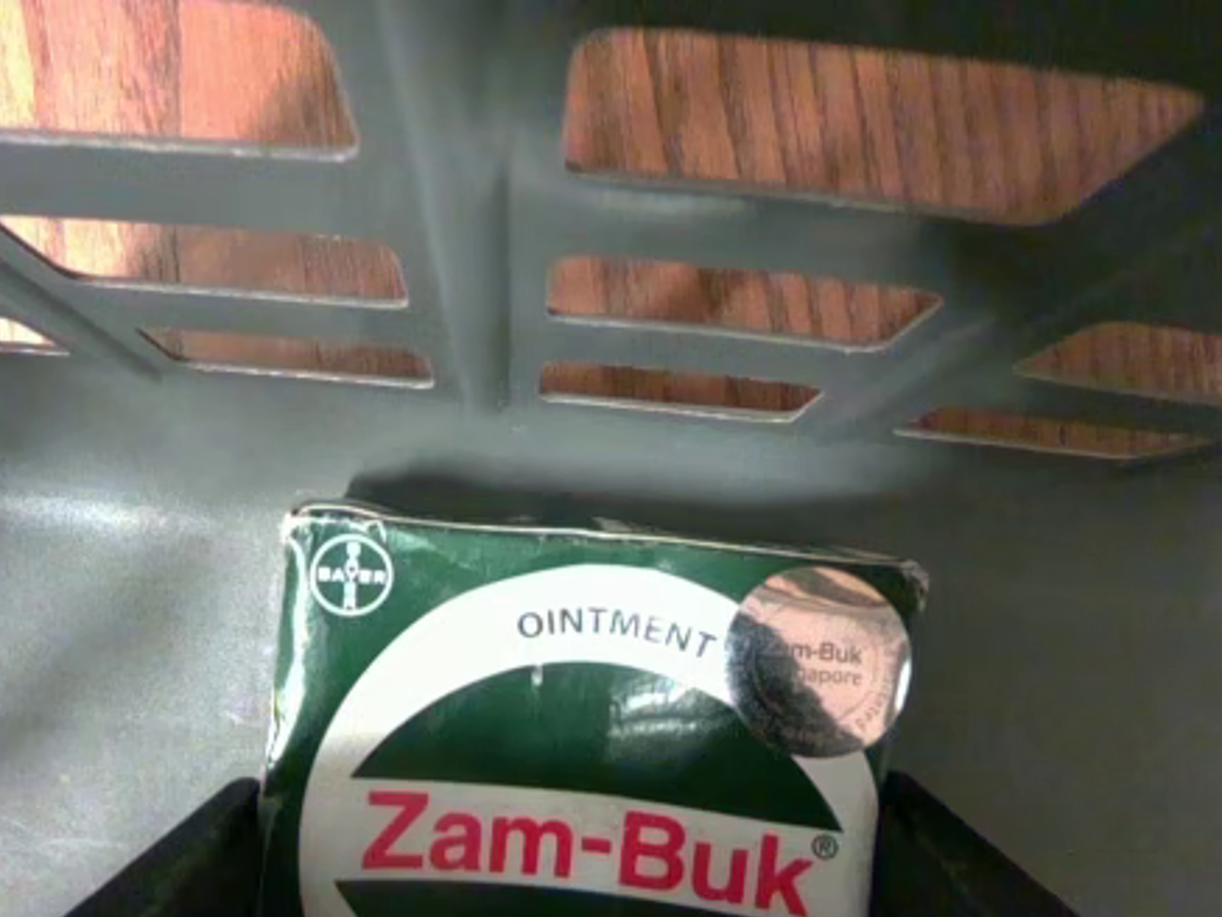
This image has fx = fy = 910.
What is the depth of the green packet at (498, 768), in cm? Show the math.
Actual size ≈ 5.5 cm
Edge pixels: (269, 750), (877, 798)
Size in the image = √((877 - 269)² + (798 - 750)²) = 610 px
Distance = focal length · actual size / size in the image = 910 · 5.5 / 610 = 8.2 cm
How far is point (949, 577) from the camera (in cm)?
10.9
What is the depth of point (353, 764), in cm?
8.2
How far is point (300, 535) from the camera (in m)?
0.083
